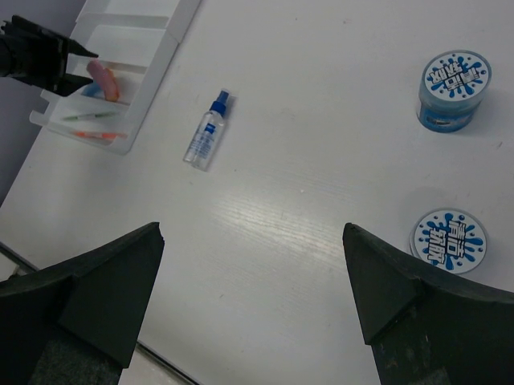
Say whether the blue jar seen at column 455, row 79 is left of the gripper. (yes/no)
No
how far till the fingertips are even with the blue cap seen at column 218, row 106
About 33.2 centimetres
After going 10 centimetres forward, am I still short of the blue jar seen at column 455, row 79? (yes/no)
Yes
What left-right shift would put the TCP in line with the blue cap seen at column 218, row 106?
Left by 6.6 centimetres
